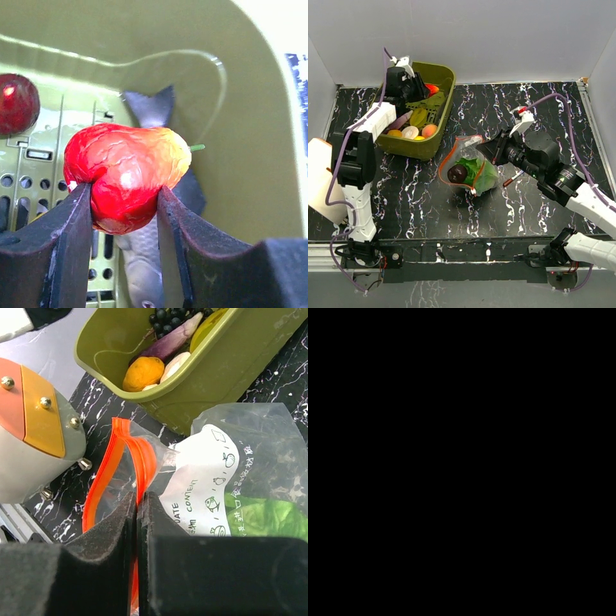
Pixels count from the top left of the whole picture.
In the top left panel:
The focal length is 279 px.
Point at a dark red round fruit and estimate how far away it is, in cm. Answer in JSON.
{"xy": [5, 102], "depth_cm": 19.6}
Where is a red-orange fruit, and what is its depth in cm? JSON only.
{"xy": [125, 160], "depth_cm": 12.7}
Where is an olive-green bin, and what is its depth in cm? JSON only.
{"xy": [151, 38], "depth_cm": 21.2}
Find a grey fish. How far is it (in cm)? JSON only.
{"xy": [144, 269], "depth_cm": 22.7}
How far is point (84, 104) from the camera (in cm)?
27.1
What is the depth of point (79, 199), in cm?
11.6
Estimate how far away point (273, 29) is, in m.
0.410
